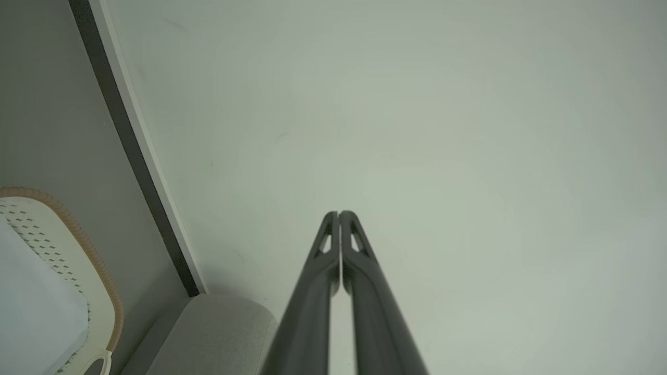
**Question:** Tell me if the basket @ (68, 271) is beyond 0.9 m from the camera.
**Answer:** nope

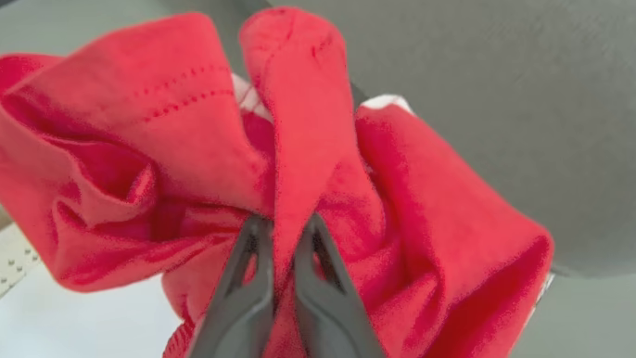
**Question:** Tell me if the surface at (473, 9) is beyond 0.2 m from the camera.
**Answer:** yep

